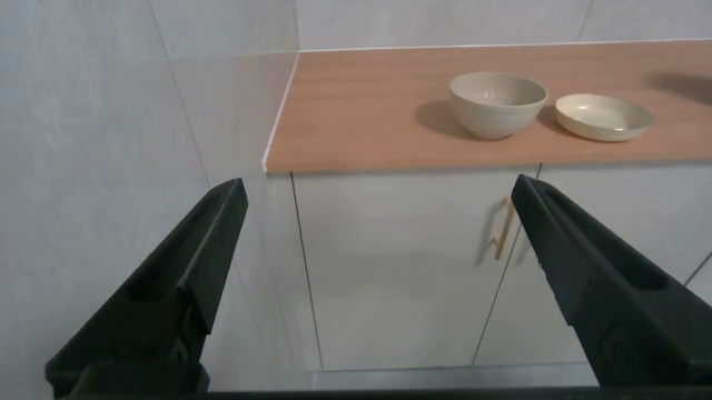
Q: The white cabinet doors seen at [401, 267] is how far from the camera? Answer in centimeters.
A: 69.2
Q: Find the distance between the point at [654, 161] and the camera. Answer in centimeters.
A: 56.2
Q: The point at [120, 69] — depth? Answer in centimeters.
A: 20.9
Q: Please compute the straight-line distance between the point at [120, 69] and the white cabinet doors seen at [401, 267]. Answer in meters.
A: 0.568
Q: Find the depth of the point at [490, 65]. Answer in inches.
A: 34.0
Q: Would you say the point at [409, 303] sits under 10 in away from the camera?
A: no
